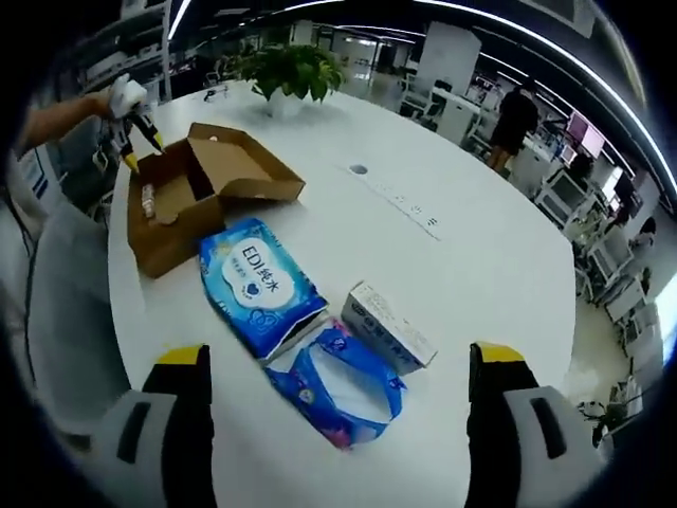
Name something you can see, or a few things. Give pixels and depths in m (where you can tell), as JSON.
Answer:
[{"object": "box", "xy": [191, 202]}, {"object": "small white carton", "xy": [388, 326], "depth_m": 0.217}, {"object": "potted plant", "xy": [288, 72], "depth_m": 0.530}, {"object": "crumpled blue bag", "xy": [336, 381], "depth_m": 0.182}, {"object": "blue wipes pack", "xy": [258, 284], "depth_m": 0.258}]

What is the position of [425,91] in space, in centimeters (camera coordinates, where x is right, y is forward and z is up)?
(123.0, 240.6, 226.3)

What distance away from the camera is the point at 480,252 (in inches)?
15.59

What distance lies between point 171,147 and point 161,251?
0.979 feet

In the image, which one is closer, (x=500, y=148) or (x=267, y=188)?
(x=267, y=188)

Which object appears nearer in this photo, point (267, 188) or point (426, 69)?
point (267, 188)

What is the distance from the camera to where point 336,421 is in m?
0.16

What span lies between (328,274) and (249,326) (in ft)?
0.46

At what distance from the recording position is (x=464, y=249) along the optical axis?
0.39 m

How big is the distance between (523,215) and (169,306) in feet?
3.00

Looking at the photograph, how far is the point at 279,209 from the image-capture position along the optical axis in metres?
0.39

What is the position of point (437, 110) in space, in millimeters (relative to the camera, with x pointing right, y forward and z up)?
(1401, 2505, 1999)

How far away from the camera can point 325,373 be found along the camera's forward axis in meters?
0.19

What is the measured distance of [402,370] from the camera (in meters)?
0.23

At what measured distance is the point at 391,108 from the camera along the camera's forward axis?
145.91 inches

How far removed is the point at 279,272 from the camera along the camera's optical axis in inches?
10.76

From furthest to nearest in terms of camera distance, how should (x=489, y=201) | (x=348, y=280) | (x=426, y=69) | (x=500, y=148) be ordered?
(x=426, y=69) > (x=500, y=148) > (x=489, y=201) > (x=348, y=280)

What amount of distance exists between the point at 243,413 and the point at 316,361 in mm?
118
